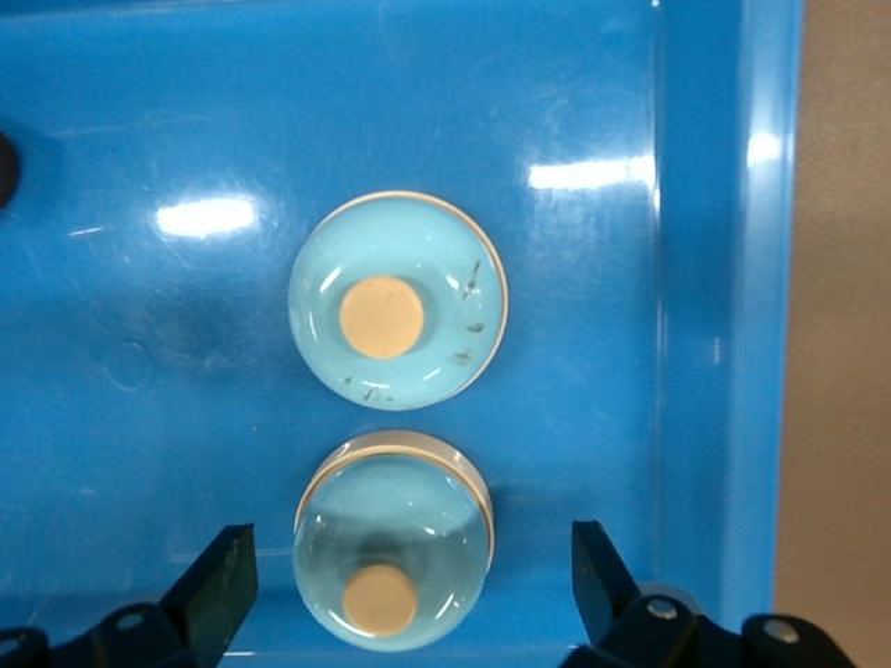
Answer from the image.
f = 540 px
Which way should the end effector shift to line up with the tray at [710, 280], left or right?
Right
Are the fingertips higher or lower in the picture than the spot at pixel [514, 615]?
Higher
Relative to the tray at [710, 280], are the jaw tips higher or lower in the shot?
Lower
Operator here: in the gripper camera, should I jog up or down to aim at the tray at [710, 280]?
Up
